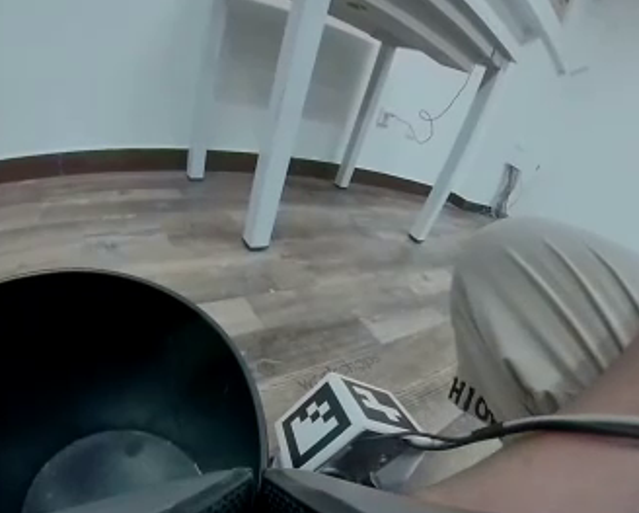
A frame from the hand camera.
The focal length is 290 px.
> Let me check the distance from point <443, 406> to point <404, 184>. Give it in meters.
1.571 meters.
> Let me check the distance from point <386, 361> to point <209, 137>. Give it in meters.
1.044 meters.
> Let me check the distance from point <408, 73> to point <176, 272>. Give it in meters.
1.524 meters.
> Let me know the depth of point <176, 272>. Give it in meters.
0.570 meters.
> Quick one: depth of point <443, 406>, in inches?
19.5 inches.
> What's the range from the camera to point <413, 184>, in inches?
75.6 inches.
